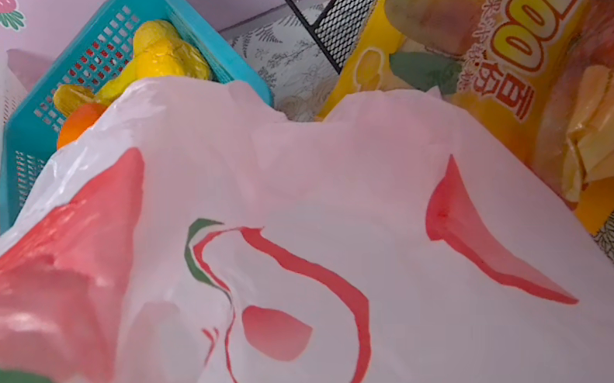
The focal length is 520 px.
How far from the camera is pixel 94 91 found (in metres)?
0.585

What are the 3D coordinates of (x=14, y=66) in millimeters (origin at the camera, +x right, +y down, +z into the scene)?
(-455, -182, 724)

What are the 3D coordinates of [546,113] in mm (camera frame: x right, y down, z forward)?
(91, -31, 239)

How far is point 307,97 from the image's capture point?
0.468 metres

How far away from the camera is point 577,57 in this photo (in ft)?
0.752

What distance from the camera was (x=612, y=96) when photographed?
213 mm

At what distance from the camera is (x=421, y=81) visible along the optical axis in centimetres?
30.4

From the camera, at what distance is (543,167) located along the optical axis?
0.234 meters

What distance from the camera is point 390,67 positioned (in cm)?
32.3

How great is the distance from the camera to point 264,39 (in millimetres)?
537

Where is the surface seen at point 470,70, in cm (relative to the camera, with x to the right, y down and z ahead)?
(7.4, -5.5, 27.6)

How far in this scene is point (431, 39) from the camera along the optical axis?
30.7cm
